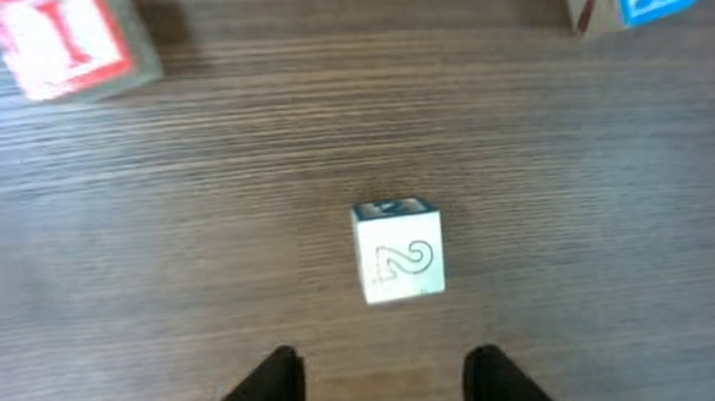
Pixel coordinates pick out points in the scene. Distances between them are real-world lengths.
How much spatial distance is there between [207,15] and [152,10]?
19 millimetres

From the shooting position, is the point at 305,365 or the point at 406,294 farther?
the point at 305,365

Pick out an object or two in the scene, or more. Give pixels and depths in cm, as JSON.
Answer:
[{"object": "red-letter cube", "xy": [65, 32], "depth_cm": 14.3}, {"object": "white digit cube", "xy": [400, 250], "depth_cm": 16.4}]

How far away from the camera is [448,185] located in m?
0.192

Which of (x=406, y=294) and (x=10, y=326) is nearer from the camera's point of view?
(x=406, y=294)

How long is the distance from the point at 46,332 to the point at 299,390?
14.6 centimetres

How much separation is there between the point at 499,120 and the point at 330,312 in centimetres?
10.6

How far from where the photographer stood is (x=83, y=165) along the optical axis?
7.06 inches

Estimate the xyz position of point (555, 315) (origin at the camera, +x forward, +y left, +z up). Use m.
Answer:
(0.207, -0.091, -0.053)

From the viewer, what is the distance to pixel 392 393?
20.7cm

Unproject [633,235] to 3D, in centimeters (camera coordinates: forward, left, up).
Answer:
(20.3, -12.5, -1.6)

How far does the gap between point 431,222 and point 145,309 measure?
0.389 feet

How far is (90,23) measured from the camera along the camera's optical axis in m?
0.143

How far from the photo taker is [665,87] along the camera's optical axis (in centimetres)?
19.2

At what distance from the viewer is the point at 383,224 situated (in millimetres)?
162

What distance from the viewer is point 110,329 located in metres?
0.192

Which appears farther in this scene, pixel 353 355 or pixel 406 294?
pixel 353 355

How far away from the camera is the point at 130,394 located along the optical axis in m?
0.198
